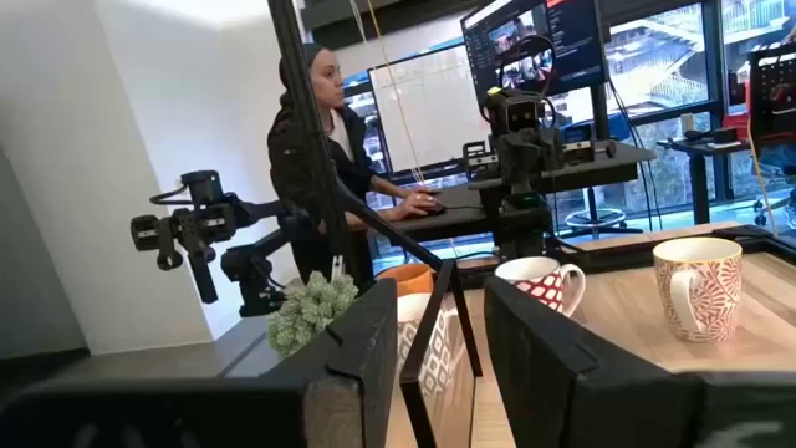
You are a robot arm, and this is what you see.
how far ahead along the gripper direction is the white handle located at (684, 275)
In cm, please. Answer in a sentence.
Projected onto the approach axis, the distance from the fingertips to the white handle located at (684, 275) comes to 29.9 cm.

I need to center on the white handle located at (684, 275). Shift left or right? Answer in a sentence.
The lateral correction needed for the white handle located at (684, 275) is to the right.

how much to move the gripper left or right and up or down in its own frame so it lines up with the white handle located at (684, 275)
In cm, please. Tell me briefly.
Shift 29.7 cm to the right and 15.2 cm down.

